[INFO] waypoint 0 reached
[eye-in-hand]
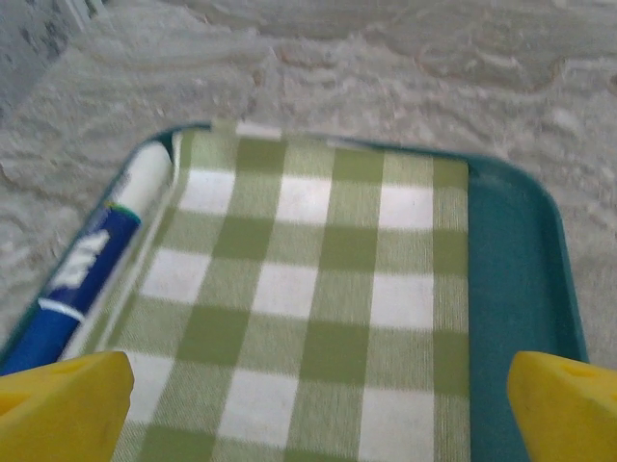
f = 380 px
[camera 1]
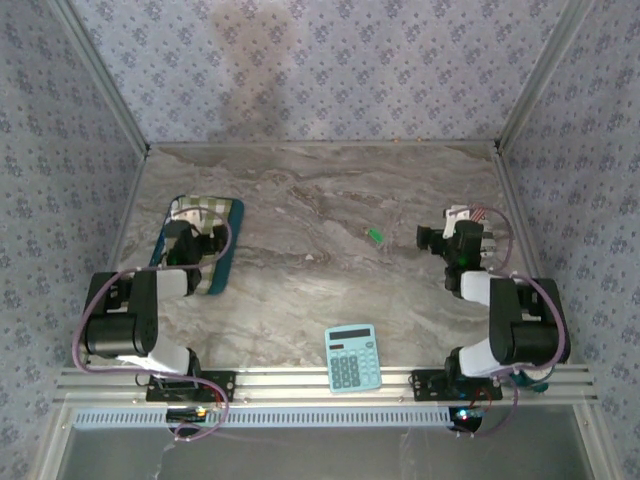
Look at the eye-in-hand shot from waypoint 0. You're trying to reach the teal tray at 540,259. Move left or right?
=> Right
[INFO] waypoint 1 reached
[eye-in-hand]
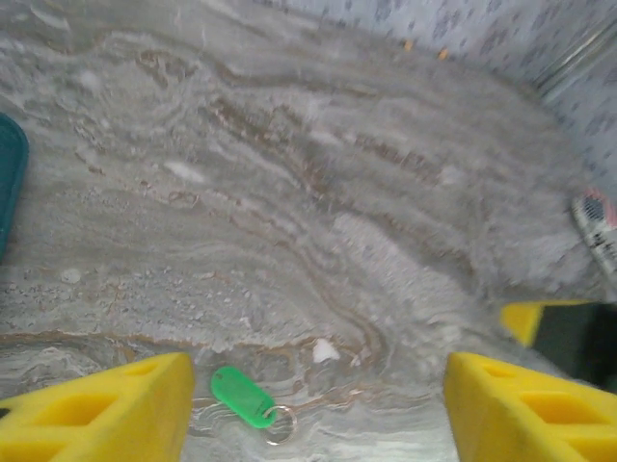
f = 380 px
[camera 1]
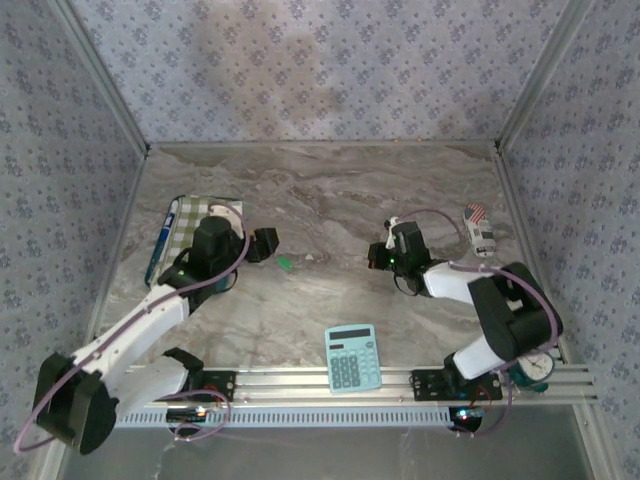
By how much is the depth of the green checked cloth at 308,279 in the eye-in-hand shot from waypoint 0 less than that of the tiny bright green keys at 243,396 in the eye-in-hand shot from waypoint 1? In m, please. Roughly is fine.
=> 0.08 m
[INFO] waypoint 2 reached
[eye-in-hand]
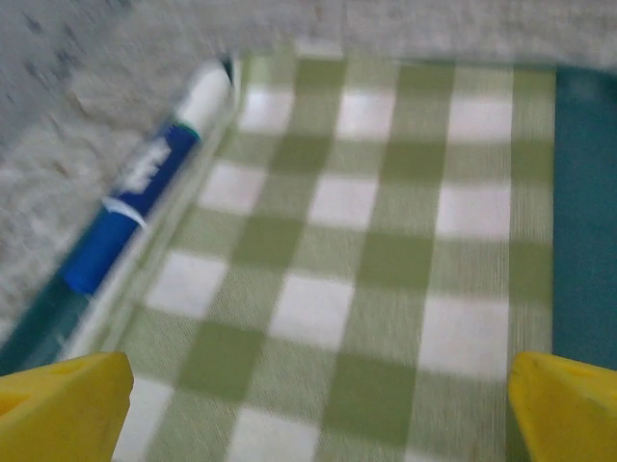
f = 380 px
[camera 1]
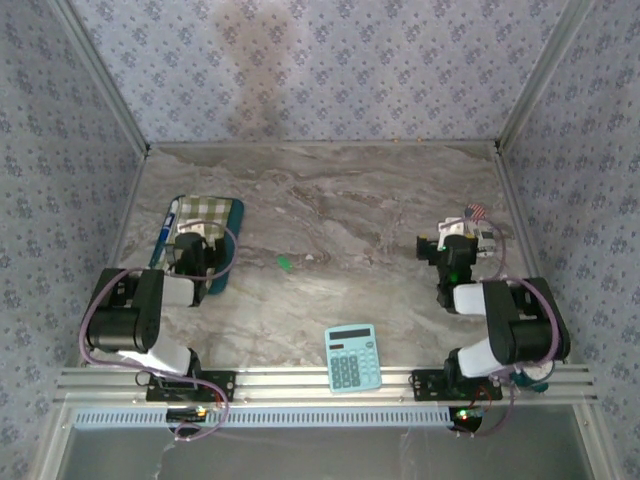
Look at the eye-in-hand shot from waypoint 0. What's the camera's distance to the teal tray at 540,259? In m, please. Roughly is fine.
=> Roughly 0.17 m
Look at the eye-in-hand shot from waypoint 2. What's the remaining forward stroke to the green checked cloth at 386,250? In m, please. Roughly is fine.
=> Roughly 0.05 m
